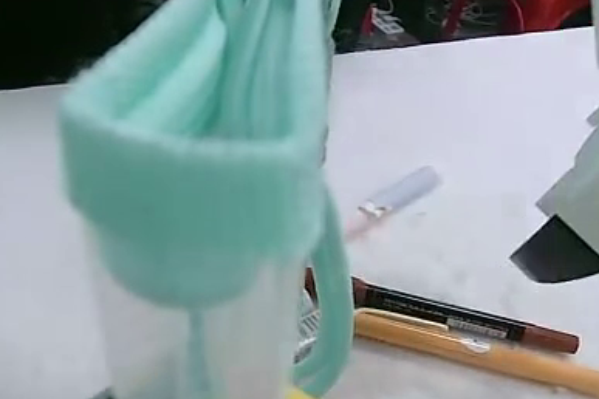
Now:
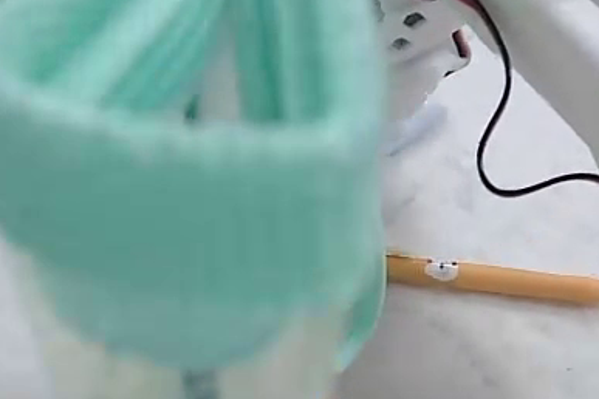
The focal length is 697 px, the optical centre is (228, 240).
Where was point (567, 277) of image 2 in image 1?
[586, 369]
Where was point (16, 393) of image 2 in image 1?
[54, 388]
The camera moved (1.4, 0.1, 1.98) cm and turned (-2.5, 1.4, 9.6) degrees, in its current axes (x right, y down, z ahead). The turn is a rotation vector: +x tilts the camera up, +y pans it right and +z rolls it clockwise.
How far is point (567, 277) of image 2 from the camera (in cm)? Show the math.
Match in image 1: (586, 369)
Lens distortion: small
With the camera's turn undone = (586, 369) rotated by (2.5, -1.4, -9.6) degrees = (577, 278)
Disparity in x = 577 − 567 = 10 px
Pixels from centre = 577 − 228 = 349 px
Depth = (focal length × move right − pixels from centre × move ahead) ÷ disparity = (697 × 1.4 − 349 × 1.98) ÷ 10 = (975.8 − 691.02) ÷ 10 = 284.78 ÷ 10 = 28.5 cm
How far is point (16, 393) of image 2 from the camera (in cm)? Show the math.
Match in image 1: (54, 388)
Lens distortion: small
With the camera's turn undone = (54, 388) rotated by (2.5, -1.4, -9.6) degrees = (62, 386)
Disparity in x = 62 − 16 = 46 px
Pixels from centre = 62 − 228 = -166 px
Depth = (focal length × move right − pixels from centre × move ahead) ÷ disparity = (697 × 1.4 − (-166) × 1.98) ÷ 46 = (975.8 − (-328.68)) ÷ 46 = 1304.48 ÷ 46 = 28.4 cm
